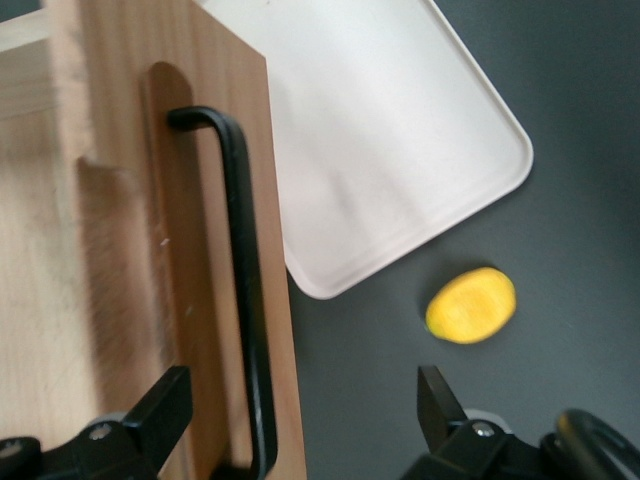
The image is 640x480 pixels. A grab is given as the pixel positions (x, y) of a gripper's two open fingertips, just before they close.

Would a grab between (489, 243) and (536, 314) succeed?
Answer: No

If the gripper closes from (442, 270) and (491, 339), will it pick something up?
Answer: Yes

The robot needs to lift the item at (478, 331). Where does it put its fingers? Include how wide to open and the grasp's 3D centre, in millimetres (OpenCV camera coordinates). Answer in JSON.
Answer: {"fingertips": [[444, 272], [495, 335]], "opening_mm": 76, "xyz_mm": [140, 61, 370]}

